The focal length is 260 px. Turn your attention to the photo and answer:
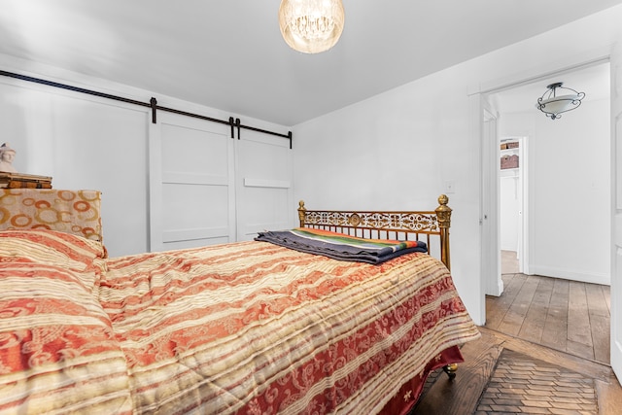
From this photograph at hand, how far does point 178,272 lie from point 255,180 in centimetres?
252

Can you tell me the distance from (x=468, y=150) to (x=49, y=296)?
2.74m

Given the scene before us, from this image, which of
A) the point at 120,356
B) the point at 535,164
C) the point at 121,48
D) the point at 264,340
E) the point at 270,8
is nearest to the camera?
the point at 120,356

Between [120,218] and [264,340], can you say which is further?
[120,218]

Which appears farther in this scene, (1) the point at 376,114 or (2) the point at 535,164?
(2) the point at 535,164

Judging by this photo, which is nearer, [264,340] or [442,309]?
[264,340]

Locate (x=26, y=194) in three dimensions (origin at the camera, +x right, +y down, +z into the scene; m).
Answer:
(-1.61, -0.07, 1.47)

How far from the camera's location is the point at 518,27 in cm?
188

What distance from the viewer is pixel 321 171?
3709 mm

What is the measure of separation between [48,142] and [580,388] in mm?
4255

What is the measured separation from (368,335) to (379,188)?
88.3 inches

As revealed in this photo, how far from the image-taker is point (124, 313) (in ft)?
2.62

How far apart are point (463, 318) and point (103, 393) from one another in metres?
1.60

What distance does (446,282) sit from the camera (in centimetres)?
148

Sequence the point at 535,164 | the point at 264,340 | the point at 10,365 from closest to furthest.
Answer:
the point at 10,365 < the point at 264,340 < the point at 535,164

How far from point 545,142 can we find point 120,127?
542cm

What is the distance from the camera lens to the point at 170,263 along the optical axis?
55.5 inches

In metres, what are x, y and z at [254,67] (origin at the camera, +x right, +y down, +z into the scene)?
(-0.52, -1.28, 2.37)

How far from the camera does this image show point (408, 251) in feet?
5.25

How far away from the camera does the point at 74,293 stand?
67 centimetres

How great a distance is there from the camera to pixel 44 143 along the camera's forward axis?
2246 mm

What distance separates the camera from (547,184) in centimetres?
372

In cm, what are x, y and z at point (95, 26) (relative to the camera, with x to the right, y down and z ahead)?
(-148, -125, 178)
